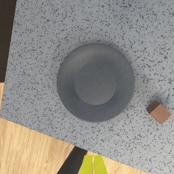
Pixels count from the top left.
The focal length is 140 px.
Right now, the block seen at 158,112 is 0.205 m from the gripper tips.
